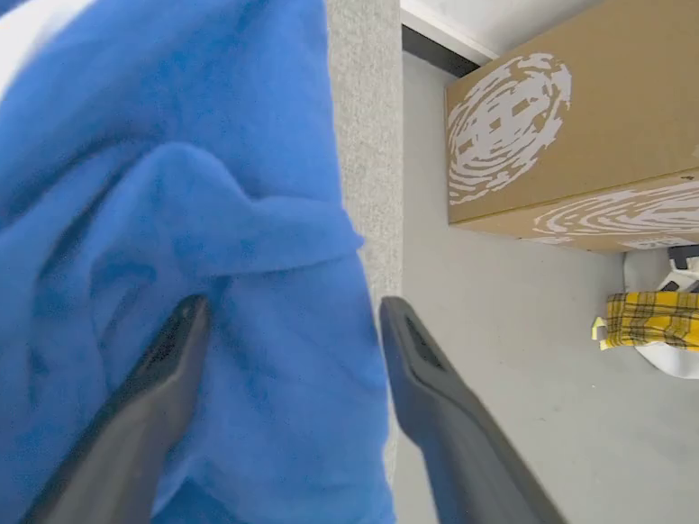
farther from camera: the spot at (550,133) than the spot at (379,16)? yes
farther from camera: the spot at (345,86) than the long cardboard box seen at (667,90)? no
farther from camera: the spot at (484,516) than the spot at (379,173)? no
farther from camera: the spot at (553,188) than the spot at (360,8)? yes
What is the distance between the spot at (484,516) and the spot at (379,16), measured point to point in millimeters? Digits only. 206
